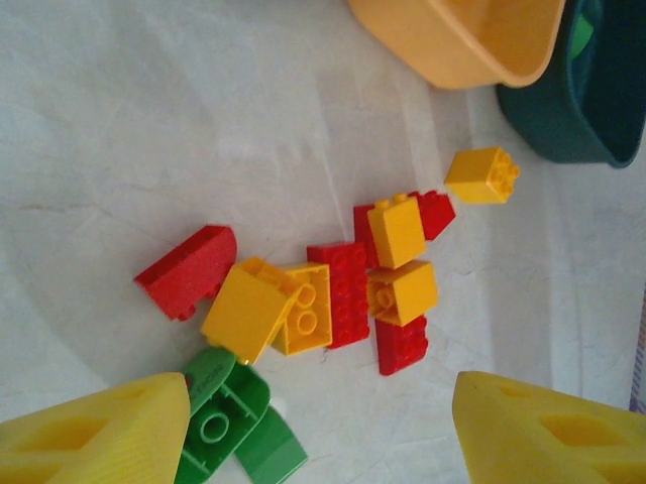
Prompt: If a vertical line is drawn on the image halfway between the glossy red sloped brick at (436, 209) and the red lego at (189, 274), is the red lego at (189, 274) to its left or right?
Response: Left

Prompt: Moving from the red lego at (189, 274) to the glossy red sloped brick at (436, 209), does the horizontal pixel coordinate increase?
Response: Yes

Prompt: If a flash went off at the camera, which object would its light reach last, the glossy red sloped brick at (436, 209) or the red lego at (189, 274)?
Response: The glossy red sloped brick

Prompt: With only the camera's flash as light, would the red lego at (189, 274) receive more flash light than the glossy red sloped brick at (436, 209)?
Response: Yes

